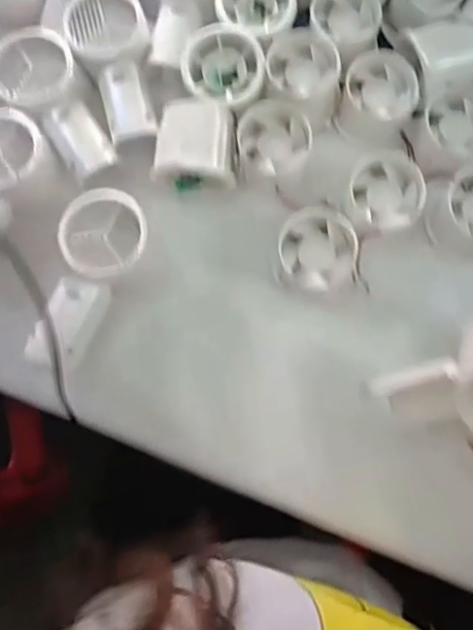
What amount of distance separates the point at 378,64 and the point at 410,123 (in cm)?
4.9

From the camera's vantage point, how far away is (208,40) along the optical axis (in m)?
0.386

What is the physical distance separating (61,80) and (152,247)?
0.134 m

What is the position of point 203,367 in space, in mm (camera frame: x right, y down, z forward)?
(-21, 33, 412)

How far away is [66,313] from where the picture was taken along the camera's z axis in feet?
1.265

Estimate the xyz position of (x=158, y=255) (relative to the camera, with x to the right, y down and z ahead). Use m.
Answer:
(-0.053, -0.042, 0.409)

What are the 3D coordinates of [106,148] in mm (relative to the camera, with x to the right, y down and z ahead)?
(-89, -116, 400)

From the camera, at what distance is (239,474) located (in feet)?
1.345

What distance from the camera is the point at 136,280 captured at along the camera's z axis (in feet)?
1.331

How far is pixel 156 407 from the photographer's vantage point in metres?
0.402

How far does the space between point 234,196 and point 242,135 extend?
0.045 metres

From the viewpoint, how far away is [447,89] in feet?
1.264

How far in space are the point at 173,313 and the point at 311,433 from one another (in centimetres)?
12.4

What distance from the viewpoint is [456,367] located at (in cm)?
34.4

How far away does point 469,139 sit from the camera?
1.250 ft

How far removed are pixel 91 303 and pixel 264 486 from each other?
165 millimetres

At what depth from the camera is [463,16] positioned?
1.258 feet

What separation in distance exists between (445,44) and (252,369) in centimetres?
27.6
